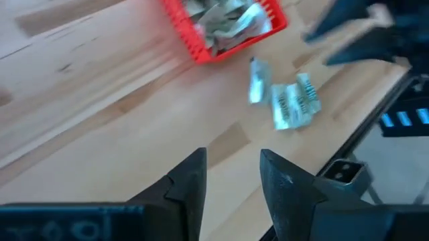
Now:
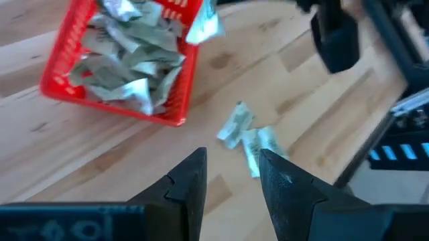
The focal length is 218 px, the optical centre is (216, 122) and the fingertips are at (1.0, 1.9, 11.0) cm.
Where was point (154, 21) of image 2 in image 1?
out of view
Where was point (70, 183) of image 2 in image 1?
[91, 125]
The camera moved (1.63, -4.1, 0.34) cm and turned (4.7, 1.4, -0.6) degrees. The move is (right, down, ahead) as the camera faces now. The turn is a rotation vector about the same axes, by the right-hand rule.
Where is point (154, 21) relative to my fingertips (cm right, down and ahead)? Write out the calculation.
Match in image 1: out of view, so can't triangulate
Depth by eye ≈ 22.4 cm
Right of the camera = (x - centre x) * depth / focal length = (154 - 216) * 22.4 / 218 = -6.4 cm
Down from the camera = (y - centre y) * depth / focal length = (21 - 122) * 22.4 / 218 = -10.4 cm
From the fingertips = (right, down, depth) - fingertips = (-6.4, -10.4, 22.4) - (1.0, 1.9, 11.0) = (-7.4, -12.3, 11.4) cm
Would closing now pinch that exact spot? no
